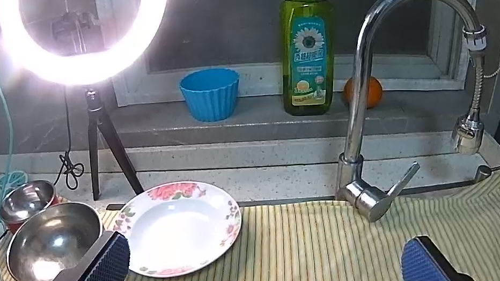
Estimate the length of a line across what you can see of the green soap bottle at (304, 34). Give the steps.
True size ≈ 9.6 cm
Endpoints: (280, 35), (334, 33)
Size in the image = √((334 − 280)² + (35 − 33)²) = 54 px
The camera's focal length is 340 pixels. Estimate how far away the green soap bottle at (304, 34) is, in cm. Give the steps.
Distance from the camera = focal length × true size ÷ size in the image = 340 × 9.6 ÷ 54 = 60.4 cm
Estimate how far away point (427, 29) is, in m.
0.673
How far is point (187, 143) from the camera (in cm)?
61.4
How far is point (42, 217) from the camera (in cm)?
39.0
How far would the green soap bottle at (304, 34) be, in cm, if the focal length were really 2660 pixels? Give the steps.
Distance from the camera = focal length × true size ÷ size in the image = 2660 × 9.6 ÷ 54 = 472.9 cm
